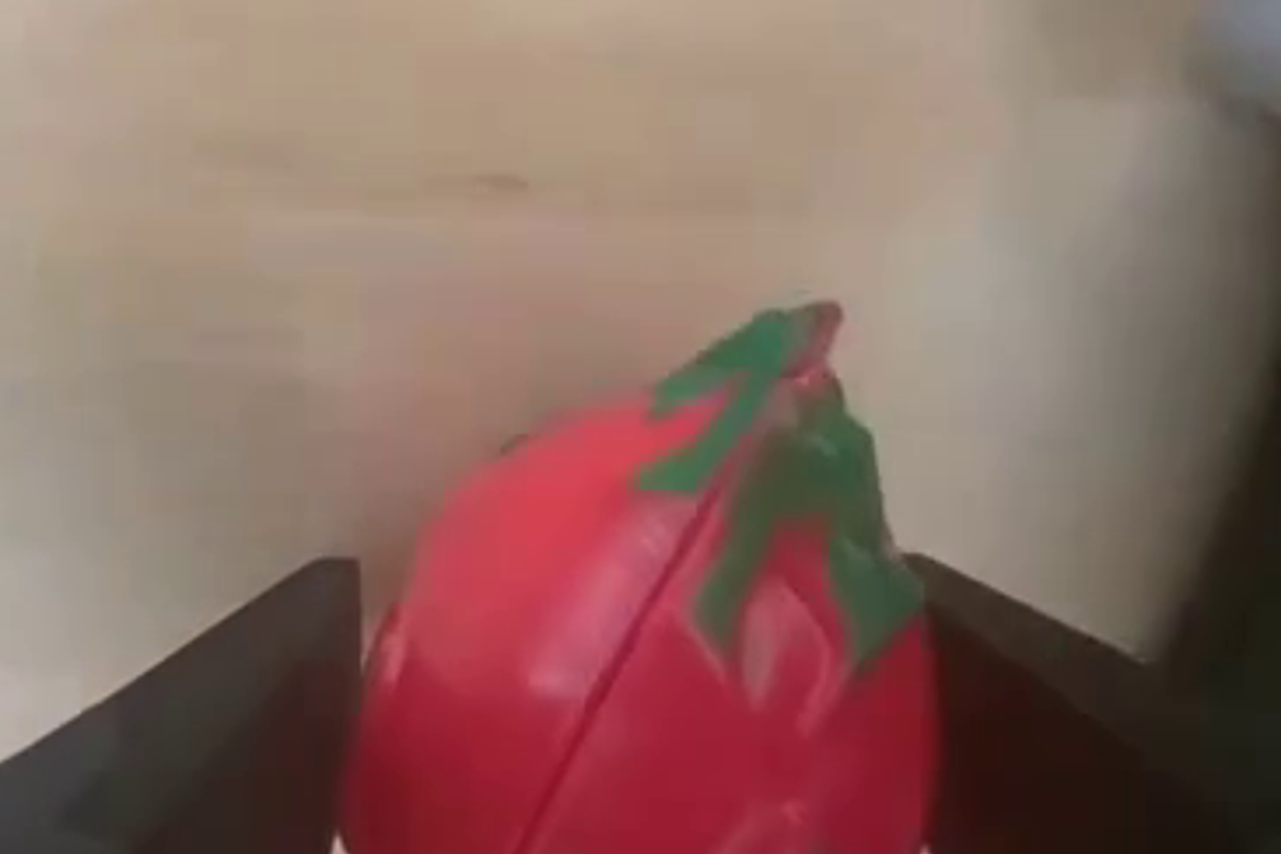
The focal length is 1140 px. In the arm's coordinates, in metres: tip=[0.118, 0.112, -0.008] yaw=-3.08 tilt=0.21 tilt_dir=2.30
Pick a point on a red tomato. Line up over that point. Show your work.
Red tomato: pixel (642, 715)
Where the gripper would land: (631, 591)
Offset right in the image ≈ -0.006 m
Offset up in the image ≈ 0.015 m (measured parallel to the ground, though from here the point appears below the landing spot)
Image right, in the arm's axes = (cos(yaw), sin(yaw)) = (cos(-3.08), sin(-3.08)) = (-0.998, -0.062)
Image up, in the arm's axes = (-sin(yaw), cos(yaw)) = (0.062, -0.998)
Move = offset right × image right + offset up × image up = -0.006 × (-0.998, -0.062) + 0.015 × (0.062, -0.998) = (0.007, -0.015) m
New position = tip + move = (0.118, 0.112) + (0.007, -0.015) = (0.125, 0.097) m
Distance to move = √(0.007² + (-0.015)²) = 0.017 m
Already lined up (within 0.02 m)? 0.017 < 0.02, so yes
